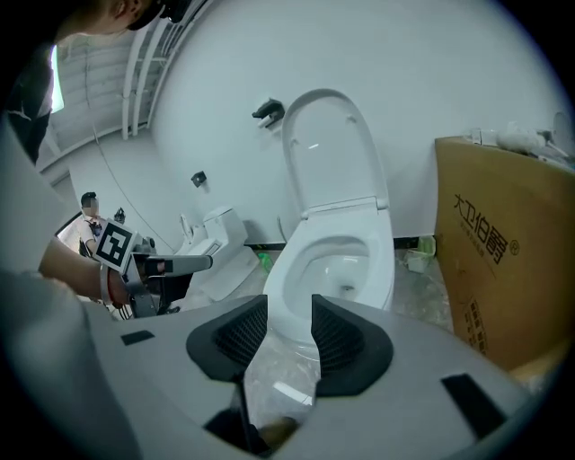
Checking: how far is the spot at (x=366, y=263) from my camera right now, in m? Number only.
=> 0.473
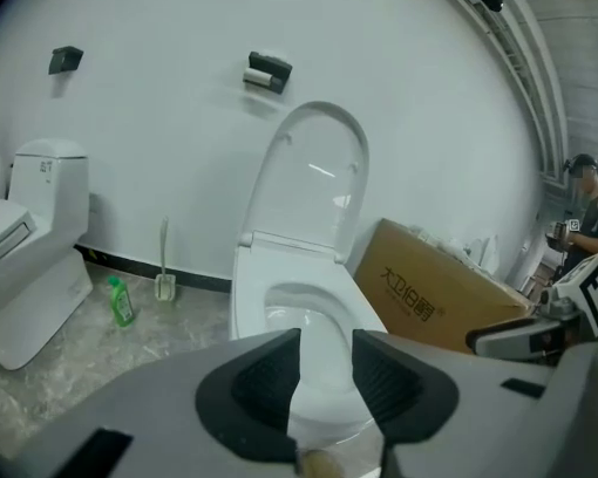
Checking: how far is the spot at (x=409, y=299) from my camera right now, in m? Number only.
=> 0.635
